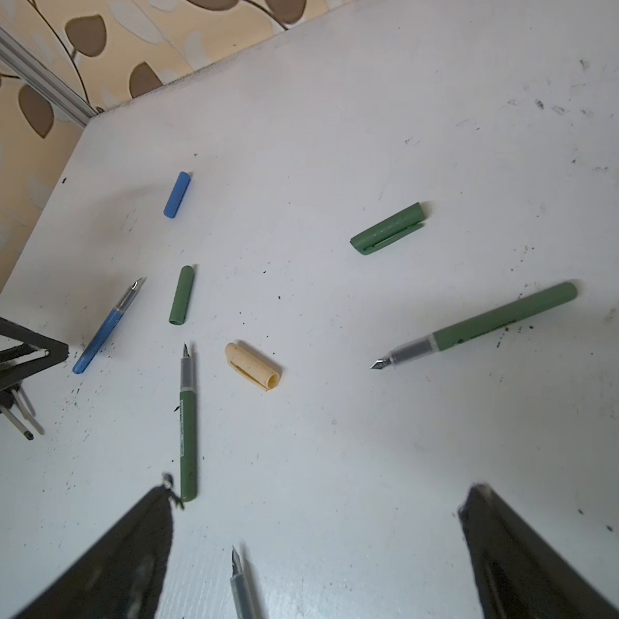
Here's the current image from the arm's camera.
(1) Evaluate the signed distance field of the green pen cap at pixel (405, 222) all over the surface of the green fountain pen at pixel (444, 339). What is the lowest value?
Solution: 0.078 metres
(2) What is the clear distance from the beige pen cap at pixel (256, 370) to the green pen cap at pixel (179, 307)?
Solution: 0.077 metres
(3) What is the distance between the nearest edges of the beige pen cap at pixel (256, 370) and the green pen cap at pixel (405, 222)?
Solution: 0.108 metres
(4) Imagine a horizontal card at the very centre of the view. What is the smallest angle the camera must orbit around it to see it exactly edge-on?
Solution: 53°
